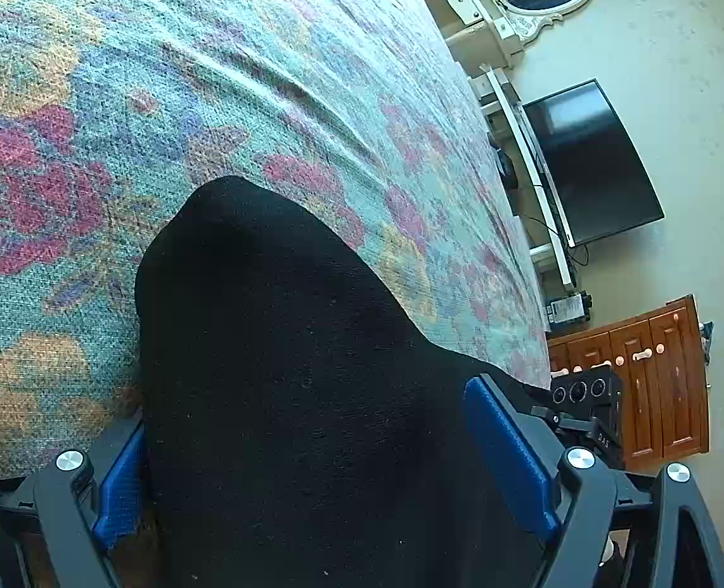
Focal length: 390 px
Operator: Depth to the floral bedspread located at [7, 104], please. (Unit: cm) Format: JSON
Robot: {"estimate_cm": 6.5}
Operator: Depth to the spot at pixel [548, 51], please. (Unit: cm) Format: JSON
Robot: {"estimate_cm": 192.6}
Operator: Depth to the spot at pixel [575, 295], please. (Unit: cm) Format: JSON
Robot: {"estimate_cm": 156.9}
Operator: Depth to the spot at pixel [181, 522], please. (Unit: cm) Format: JSON
Robot: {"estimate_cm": 7.4}
Operator: Depth to the spot at pixel [535, 343], please. (Unit: cm) Format: JSON
Robot: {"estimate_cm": 58.8}
Operator: Depth to the spot at pixel [432, 70], please. (Unit: cm) Format: JSON
Robot: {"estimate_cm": 57.6}
Operator: I want to know how far the spot at pixel [548, 51] is from the floral bedspread located at [7, 104]. (Unit: cm) Format: JSON
Robot: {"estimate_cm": 271.8}
